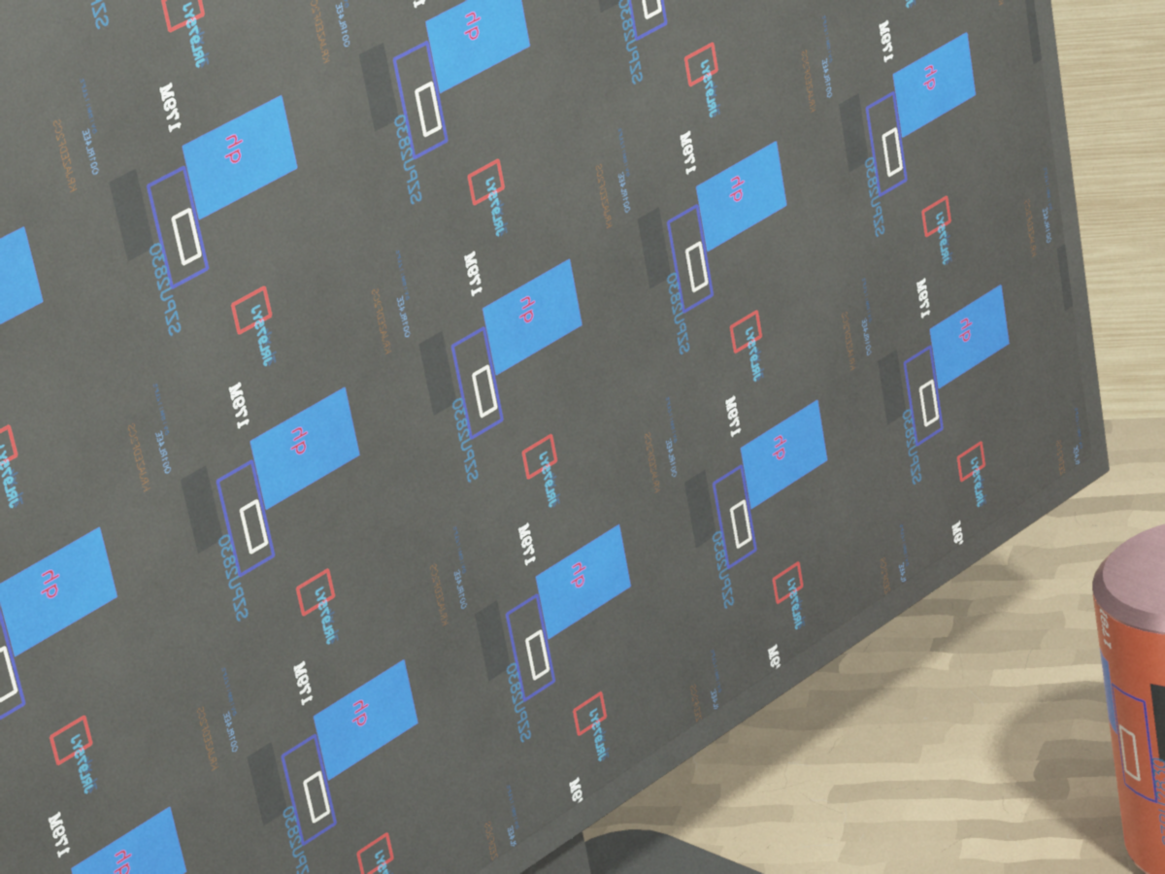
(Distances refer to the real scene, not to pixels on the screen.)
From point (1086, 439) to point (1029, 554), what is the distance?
0.484 feet

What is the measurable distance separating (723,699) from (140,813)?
246 millimetres

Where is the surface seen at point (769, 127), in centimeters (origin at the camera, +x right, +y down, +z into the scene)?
(6.0, -10.0, 134.2)

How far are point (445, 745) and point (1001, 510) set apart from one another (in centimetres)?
26.5

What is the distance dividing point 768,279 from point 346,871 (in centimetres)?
24.0

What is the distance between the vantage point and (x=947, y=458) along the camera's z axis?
56.83 inches

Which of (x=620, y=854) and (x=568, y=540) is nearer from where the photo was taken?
(x=568, y=540)

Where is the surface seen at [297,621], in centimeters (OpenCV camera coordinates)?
(-8.5, 5.5, 124.6)

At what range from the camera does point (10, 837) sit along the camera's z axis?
1.19m

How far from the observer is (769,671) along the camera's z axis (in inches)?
55.23

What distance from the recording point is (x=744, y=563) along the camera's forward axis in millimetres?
1381

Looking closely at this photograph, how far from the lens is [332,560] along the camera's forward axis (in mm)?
1250

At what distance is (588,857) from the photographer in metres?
1.48

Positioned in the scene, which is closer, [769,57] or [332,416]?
[332,416]

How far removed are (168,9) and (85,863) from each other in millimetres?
249

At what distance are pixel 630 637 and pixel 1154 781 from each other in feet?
0.62

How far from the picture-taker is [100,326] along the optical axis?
45.98 inches

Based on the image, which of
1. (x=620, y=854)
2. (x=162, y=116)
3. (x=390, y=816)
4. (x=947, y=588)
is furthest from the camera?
(x=947, y=588)

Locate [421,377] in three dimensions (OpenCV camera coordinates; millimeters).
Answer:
(-49, -18, 1259)

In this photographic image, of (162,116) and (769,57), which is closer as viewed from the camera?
(162,116)

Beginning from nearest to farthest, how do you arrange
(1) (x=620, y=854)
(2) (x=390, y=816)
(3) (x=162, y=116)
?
(3) (x=162, y=116)
(2) (x=390, y=816)
(1) (x=620, y=854)

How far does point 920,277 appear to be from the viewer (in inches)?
55.59

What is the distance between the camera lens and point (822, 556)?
4.622 feet
